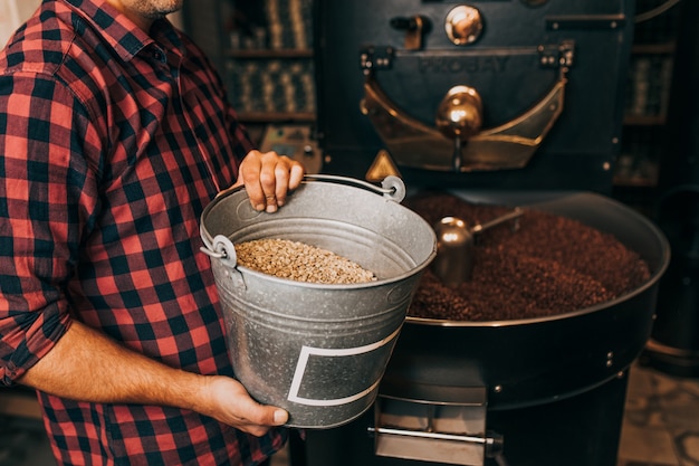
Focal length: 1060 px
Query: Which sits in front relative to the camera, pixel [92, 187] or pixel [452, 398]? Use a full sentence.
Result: Between pixel [92, 187] and pixel [452, 398], the one closer to the camera is pixel [92, 187].
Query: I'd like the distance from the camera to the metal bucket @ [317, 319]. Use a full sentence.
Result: The camera sees the metal bucket @ [317, 319] at a depth of 4.1ft.
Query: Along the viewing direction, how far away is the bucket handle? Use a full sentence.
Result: The estimated depth of the bucket handle from the camera is 4.7ft.
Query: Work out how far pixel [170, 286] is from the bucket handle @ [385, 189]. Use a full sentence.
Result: Going straight from pixel [170, 286] to the bucket handle @ [385, 189] covers 1.1ft.
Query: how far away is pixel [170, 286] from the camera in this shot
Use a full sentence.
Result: Seen from the camera, pixel [170, 286] lies at a depth of 4.8ft.
